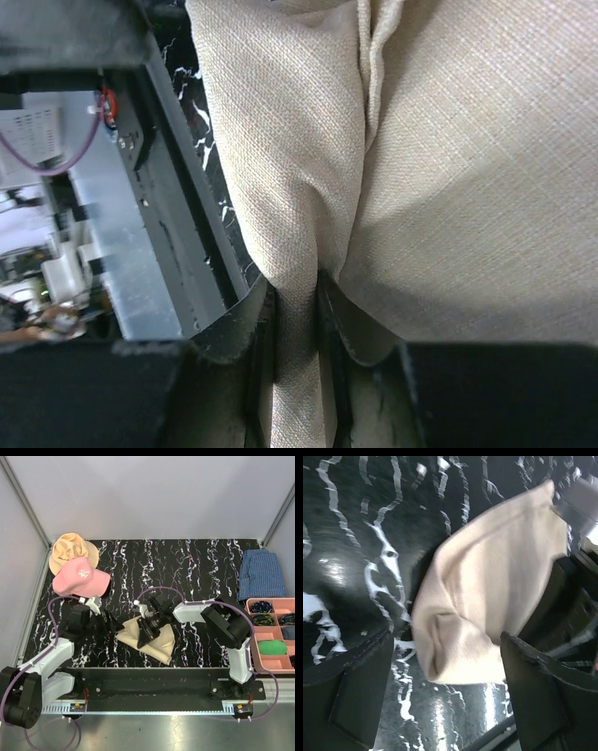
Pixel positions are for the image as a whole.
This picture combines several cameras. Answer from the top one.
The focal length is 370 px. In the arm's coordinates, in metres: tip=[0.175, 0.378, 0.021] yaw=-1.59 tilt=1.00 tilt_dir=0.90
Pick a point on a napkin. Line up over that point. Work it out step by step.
Napkin: at (448, 168)
Going straight down, the gripper lands at: (322, 266)
Gap right in the picture ≈ 0.053 m
Gap up in the picture ≈ 0.050 m
Picture right, in the arm's axes = (cos(yaw), sin(yaw)) = (cos(-1.59), sin(-1.59)) = (-0.019, -1.000)
Picture up, in the arm's axes = (-sin(yaw), cos(yaw)) = (1.000, -0.019)
Move = gap right × picture right + gap up × picture up = 0.053 × (-0.019, -1.000) + 0.050 × (1.000, -0.019) = (0.049, -0.054) m
Target = tip + move = (0.175, 0.378) + (0.049, -0.054) = (0.224, 0.324) m
Distance to move = √(0.049² + (-0.054)²) = 0.073 m
Lined up before the move (within 0.02 m)? 0.073 ≥ 0.02, so no
